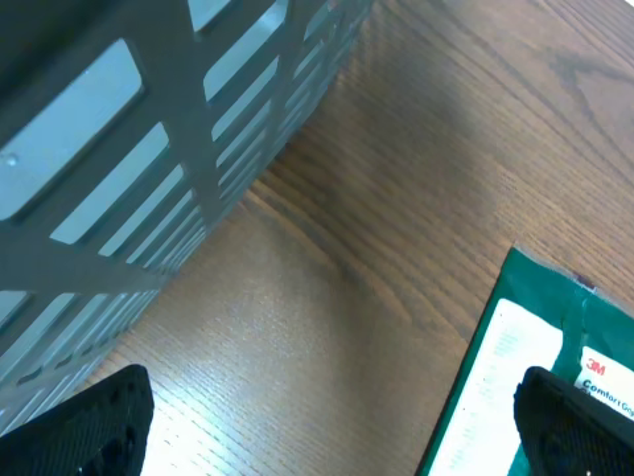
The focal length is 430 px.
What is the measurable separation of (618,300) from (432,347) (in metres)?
0.156

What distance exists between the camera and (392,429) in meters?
0.278

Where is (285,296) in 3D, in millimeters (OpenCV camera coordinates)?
(-20, 39, 284)

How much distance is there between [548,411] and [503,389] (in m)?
0.230

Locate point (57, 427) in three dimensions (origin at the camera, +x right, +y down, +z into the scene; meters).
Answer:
(-0.040, 0.030, 0.067)

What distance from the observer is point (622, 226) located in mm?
330

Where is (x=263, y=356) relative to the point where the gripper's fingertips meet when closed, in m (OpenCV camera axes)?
(-0.036, 0.042, 0.181)

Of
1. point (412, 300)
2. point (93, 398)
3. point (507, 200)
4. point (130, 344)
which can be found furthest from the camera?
point (507, 200)

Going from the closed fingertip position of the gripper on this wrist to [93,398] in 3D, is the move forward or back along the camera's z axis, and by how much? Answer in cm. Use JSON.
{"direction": "back", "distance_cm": 1.8}

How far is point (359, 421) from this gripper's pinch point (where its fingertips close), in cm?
20.2

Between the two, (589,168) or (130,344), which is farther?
(589,168)

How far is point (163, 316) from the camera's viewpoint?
0.272 meters

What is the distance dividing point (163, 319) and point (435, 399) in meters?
0.186

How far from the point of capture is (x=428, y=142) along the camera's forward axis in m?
0.319

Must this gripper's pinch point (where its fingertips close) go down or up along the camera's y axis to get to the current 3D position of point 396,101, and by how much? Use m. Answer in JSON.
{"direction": "up", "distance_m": 0.137}

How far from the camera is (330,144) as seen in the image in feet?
1.010

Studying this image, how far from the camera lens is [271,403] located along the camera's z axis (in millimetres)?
271

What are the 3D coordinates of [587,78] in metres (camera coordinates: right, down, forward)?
(0.227, -0.134, 0.351)

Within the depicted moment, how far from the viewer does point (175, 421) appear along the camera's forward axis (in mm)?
262

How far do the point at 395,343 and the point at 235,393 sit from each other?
0.109 m

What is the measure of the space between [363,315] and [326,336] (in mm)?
29

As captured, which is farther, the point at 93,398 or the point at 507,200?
the point at 507,200

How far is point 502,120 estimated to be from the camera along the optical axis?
33.2cm

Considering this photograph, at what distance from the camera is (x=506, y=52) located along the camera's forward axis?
34.4 centimetres

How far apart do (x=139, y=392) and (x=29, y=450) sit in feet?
0.110

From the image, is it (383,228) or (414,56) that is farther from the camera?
(414,56)

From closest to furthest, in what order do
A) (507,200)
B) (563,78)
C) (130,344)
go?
(130,344) → (507,200) → (563,78)
